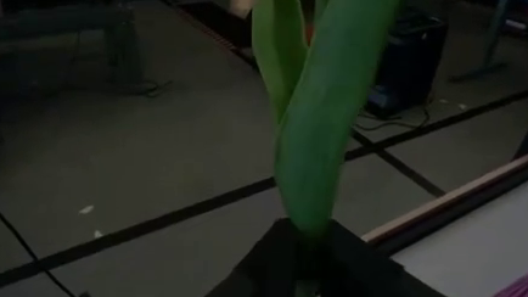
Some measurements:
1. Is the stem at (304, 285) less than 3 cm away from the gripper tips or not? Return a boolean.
true
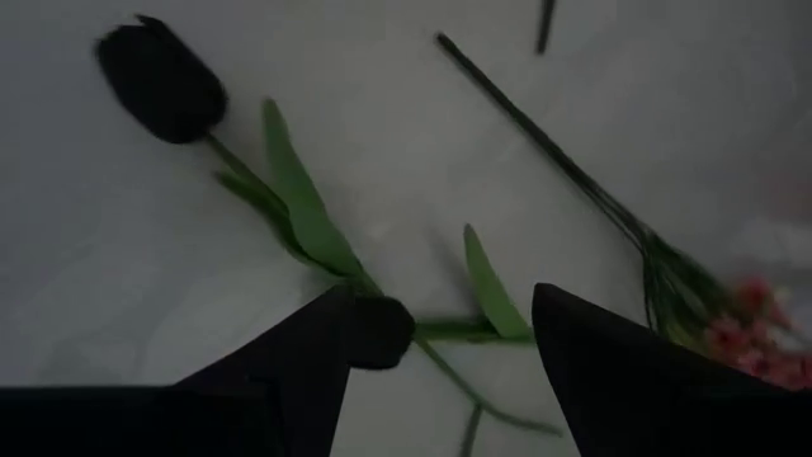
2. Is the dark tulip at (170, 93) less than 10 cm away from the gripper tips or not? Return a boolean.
false
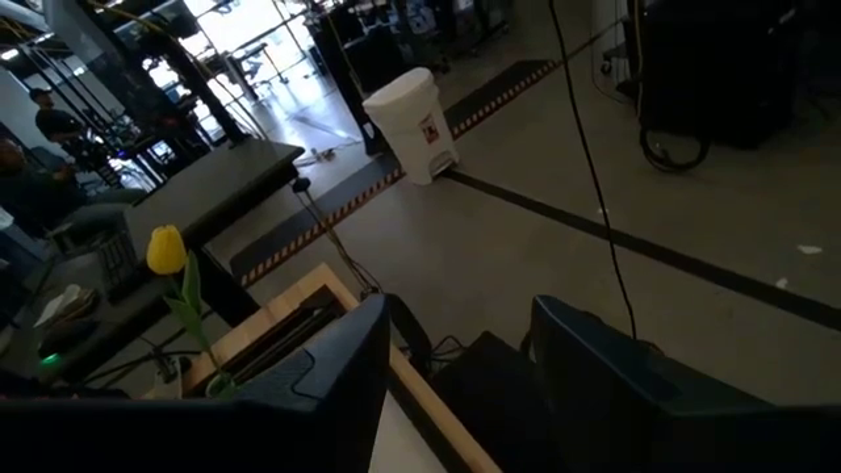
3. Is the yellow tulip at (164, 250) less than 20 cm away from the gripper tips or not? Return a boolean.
false
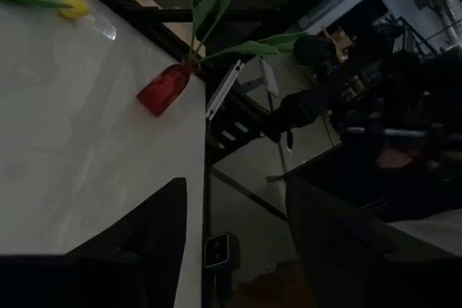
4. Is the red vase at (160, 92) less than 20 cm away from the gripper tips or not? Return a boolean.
false
